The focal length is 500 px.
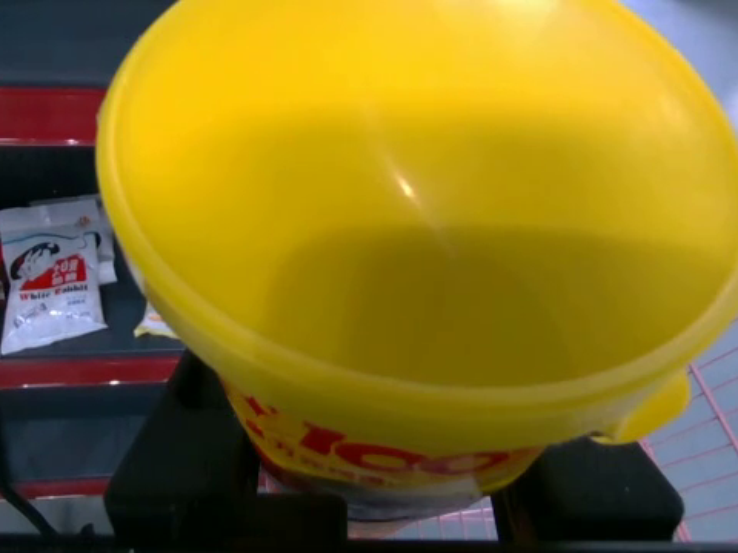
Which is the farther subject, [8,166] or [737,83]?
[737,83]

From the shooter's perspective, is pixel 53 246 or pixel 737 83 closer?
pixel 53 246

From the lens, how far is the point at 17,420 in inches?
37.53

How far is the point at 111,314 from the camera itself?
2.242 feet

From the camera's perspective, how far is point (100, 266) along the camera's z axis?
693 millimetres

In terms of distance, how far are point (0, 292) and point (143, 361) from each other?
23.5cm

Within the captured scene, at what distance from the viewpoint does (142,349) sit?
0.663m

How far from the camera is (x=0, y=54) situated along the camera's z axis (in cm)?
34.4

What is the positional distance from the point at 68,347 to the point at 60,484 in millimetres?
445

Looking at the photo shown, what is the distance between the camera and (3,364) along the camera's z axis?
0.628m

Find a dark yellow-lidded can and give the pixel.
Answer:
(431,263)

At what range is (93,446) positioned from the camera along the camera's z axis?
94.9cm

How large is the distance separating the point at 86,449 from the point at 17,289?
448 mm

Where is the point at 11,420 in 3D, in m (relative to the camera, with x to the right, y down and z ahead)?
(-0.726, 0.292, 0.952)

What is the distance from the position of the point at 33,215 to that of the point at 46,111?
0.444m

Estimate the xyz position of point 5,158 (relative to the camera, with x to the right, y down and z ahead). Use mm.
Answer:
(-551, -178, 711)

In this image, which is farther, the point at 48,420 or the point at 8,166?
the point at 48,420

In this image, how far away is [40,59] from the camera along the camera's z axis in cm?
34.8
